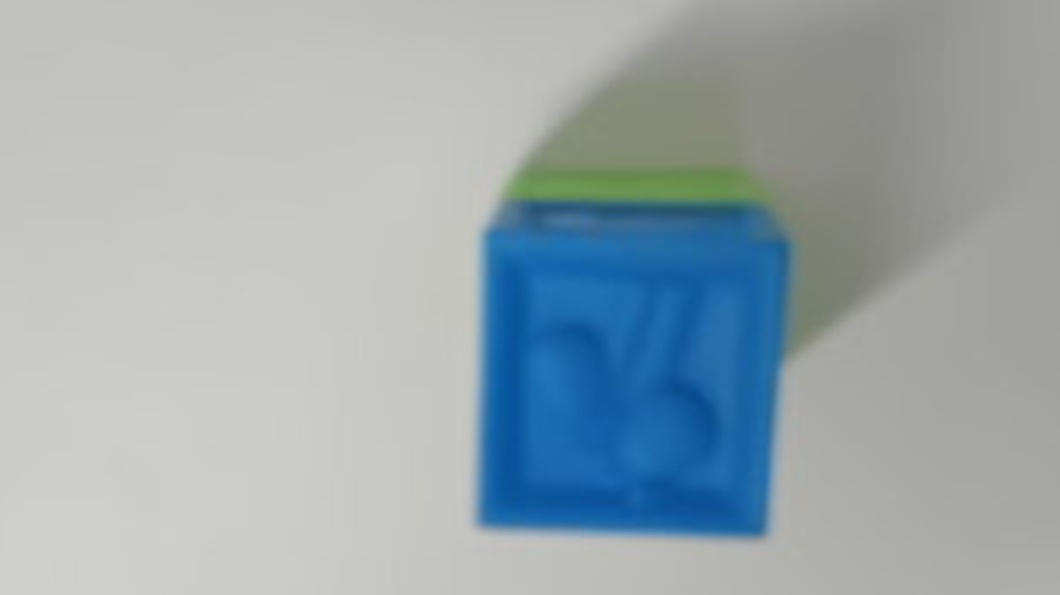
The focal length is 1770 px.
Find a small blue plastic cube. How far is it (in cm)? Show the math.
Pixel: (631, 309)
Edge pixels: (483, 361), (777, 370)
Size in pixels = √((777 − 483)² + (370 − 361)²) = 294 px
Physical size ≈ 5.1 cm
Distance from the camera = focal length × physical size / size in pixels = 1770 × 5.1 / 294 = 30.7 cm
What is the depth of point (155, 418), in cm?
42.4
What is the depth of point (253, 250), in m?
0.41
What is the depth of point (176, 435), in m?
0.42
